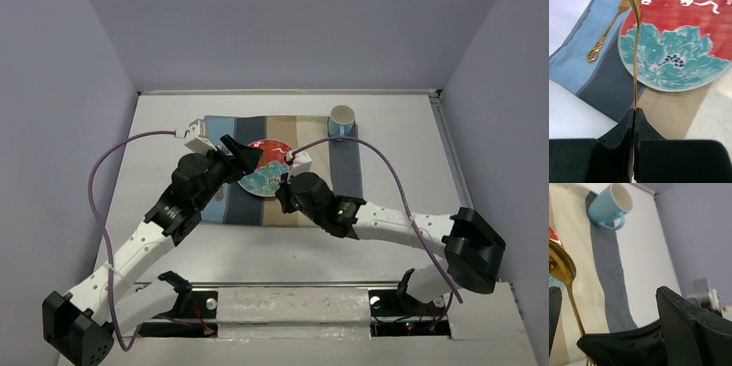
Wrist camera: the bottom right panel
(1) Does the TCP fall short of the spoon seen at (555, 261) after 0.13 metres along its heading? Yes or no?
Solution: No.
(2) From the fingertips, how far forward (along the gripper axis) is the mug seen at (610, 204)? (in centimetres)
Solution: 34.4 centimetres.
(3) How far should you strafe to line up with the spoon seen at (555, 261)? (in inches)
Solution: Left: 2.3 inches.
